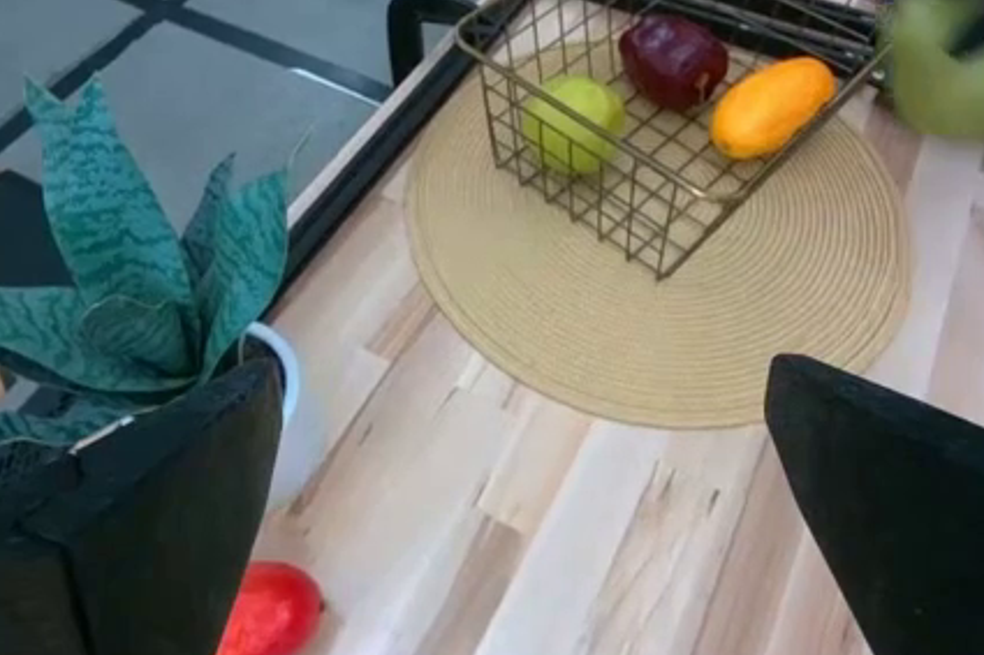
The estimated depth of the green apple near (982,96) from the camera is 366 mm.
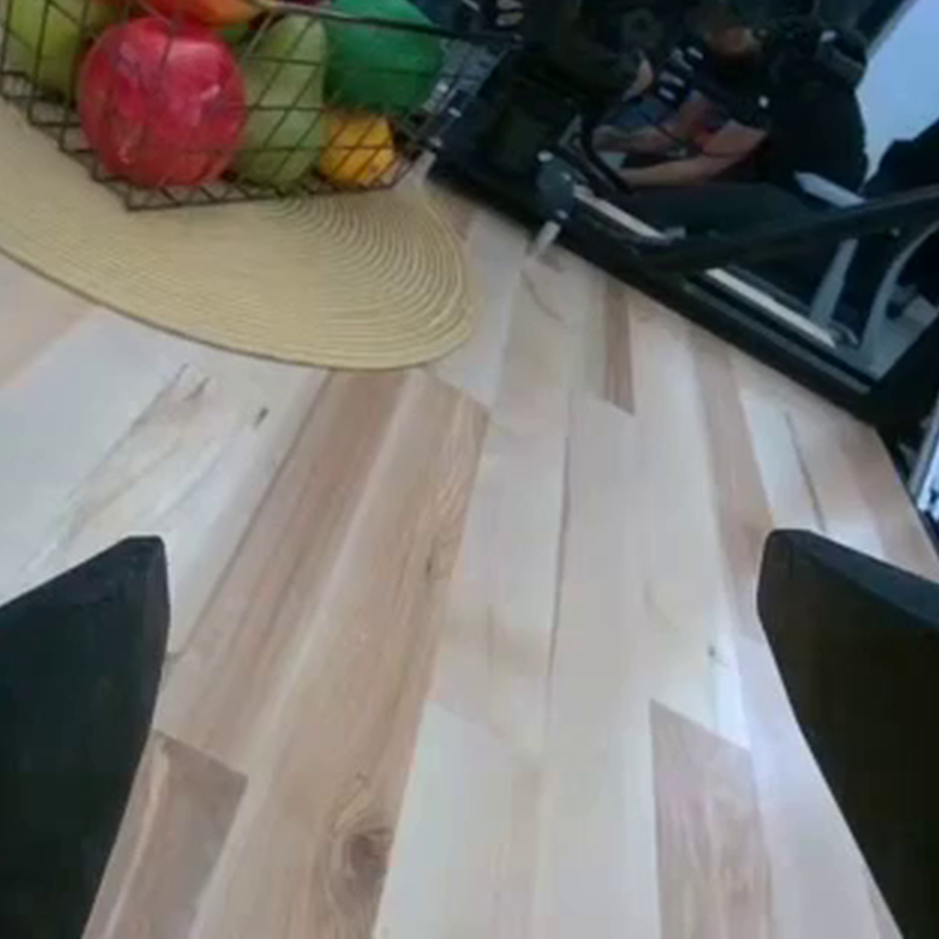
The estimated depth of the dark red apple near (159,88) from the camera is 453 mm.
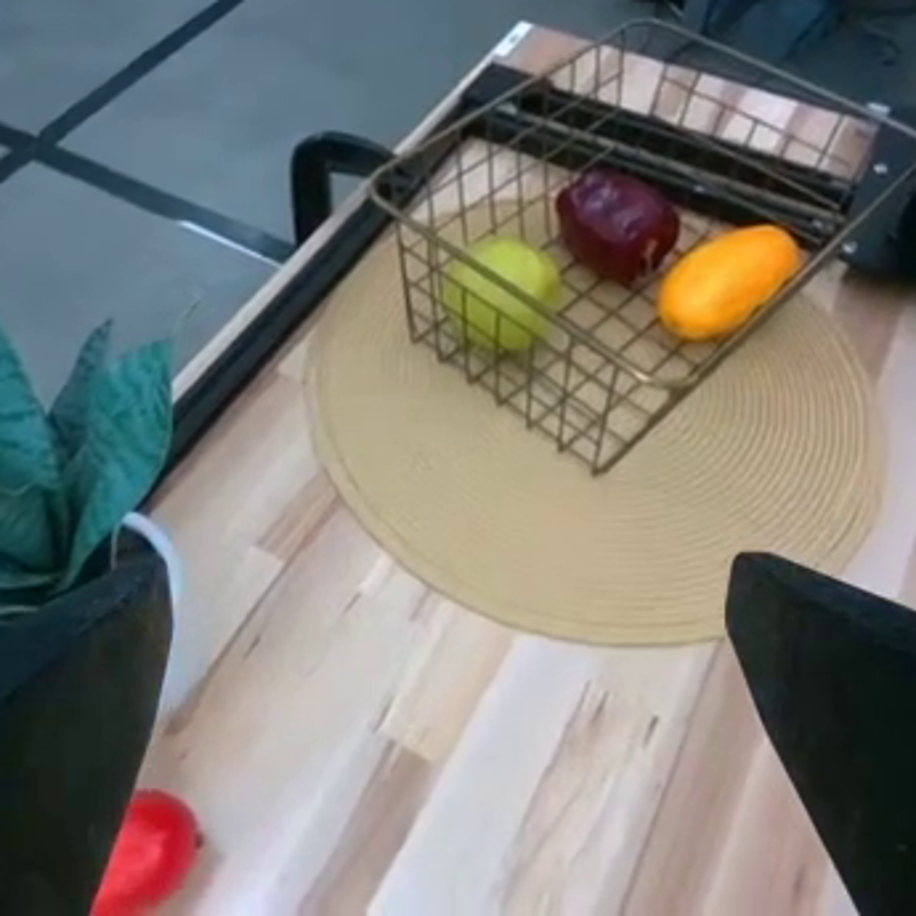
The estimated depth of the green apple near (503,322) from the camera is 540 mm.
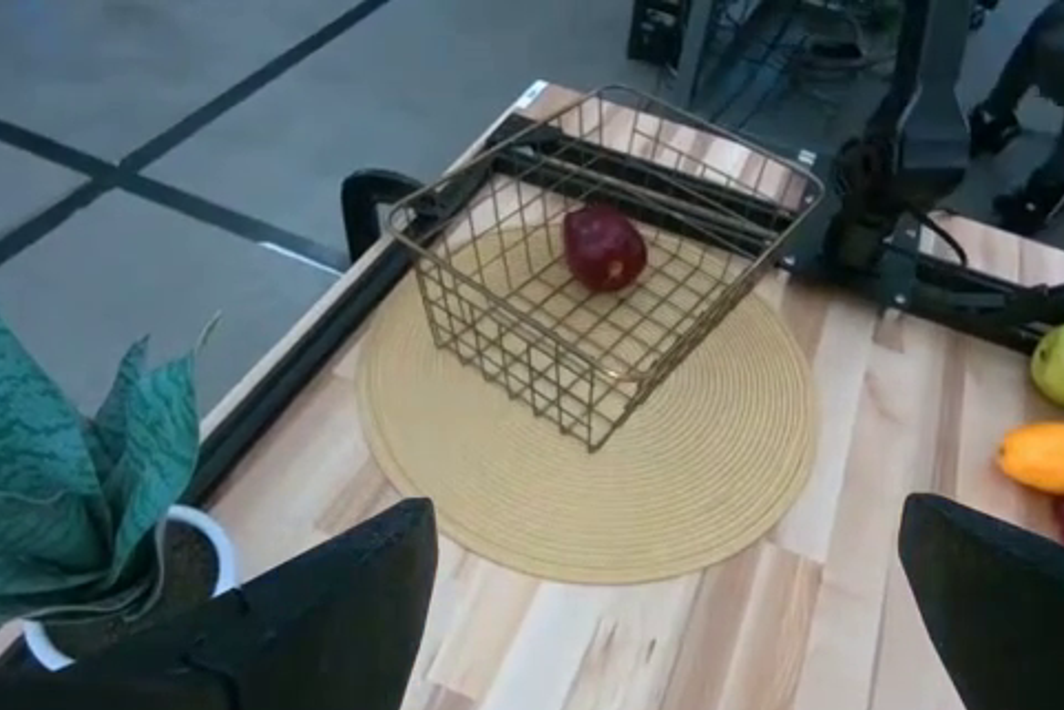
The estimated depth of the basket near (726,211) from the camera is 729 mm.
